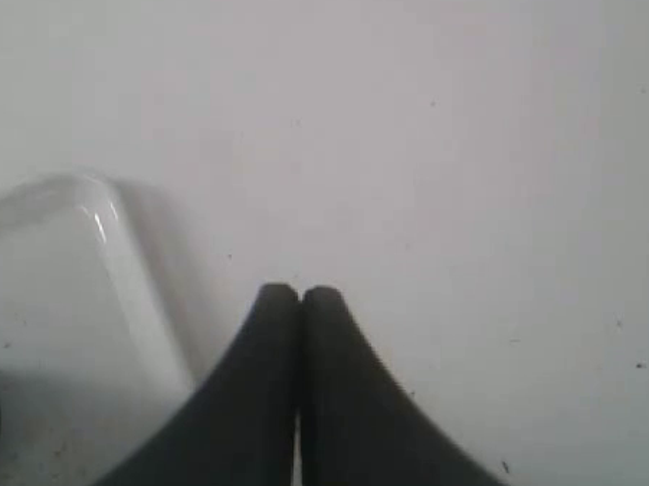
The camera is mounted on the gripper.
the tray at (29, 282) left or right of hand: Left
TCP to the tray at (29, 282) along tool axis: 0.200 m
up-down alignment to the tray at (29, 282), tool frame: Down 0.104 m
